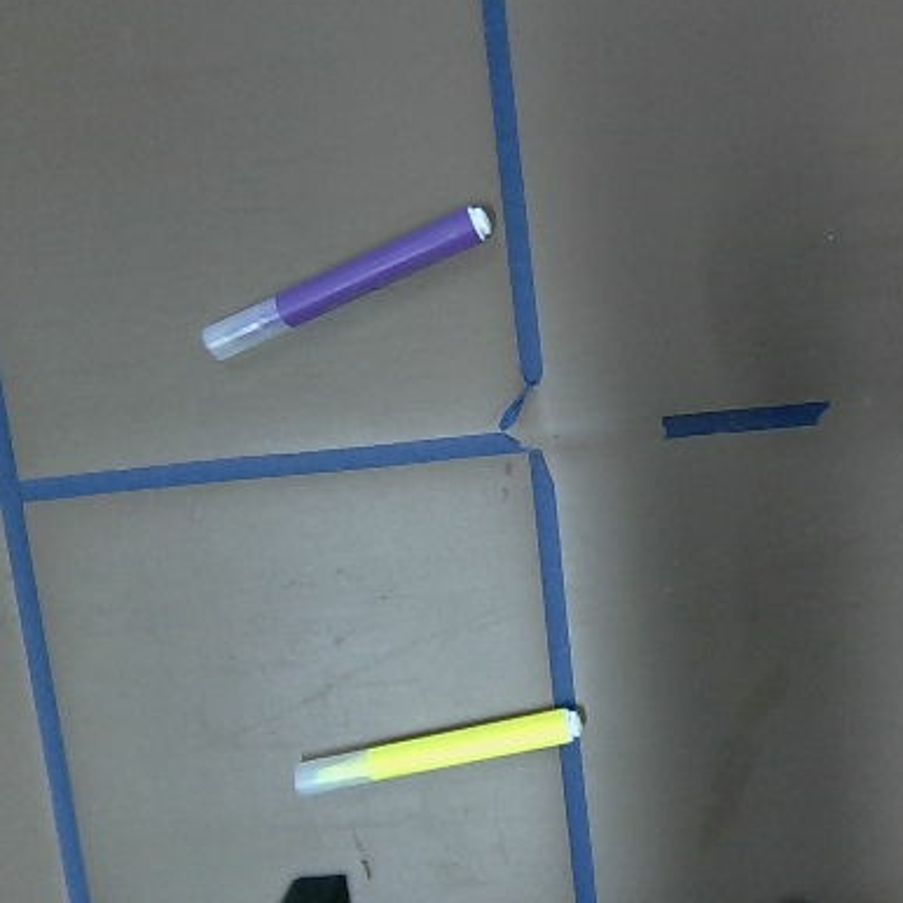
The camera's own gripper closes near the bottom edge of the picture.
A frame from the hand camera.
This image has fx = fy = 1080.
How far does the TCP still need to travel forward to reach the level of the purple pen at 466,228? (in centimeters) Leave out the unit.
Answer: 31.7
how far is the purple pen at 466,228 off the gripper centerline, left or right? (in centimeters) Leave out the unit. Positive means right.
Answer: -7.2
